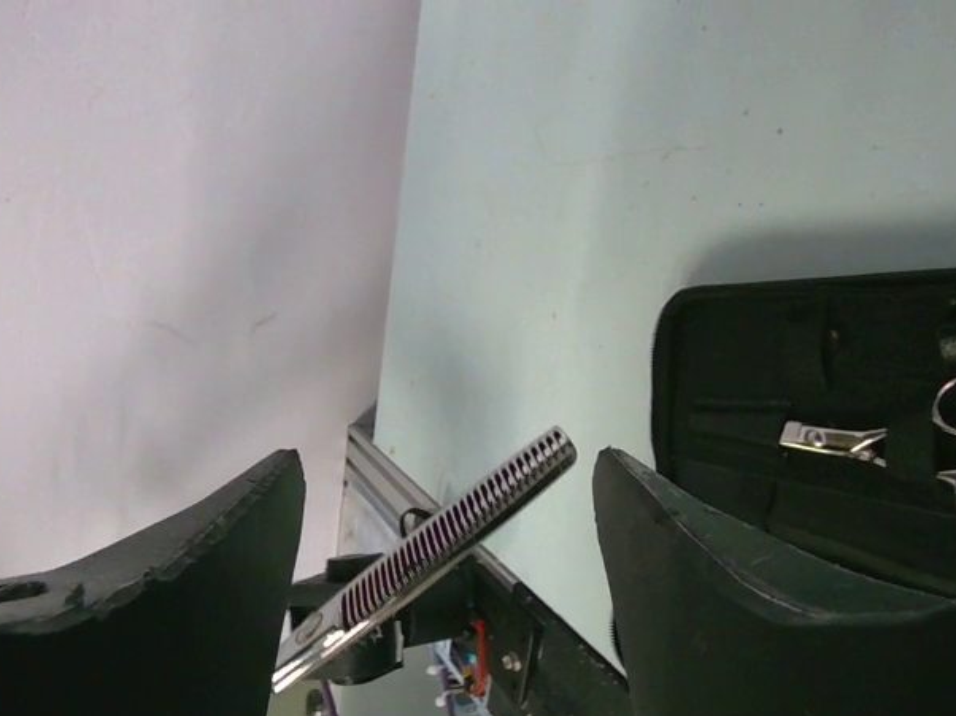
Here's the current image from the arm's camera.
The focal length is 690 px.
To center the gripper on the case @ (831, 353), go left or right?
Right
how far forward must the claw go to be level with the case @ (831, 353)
110 millimeters
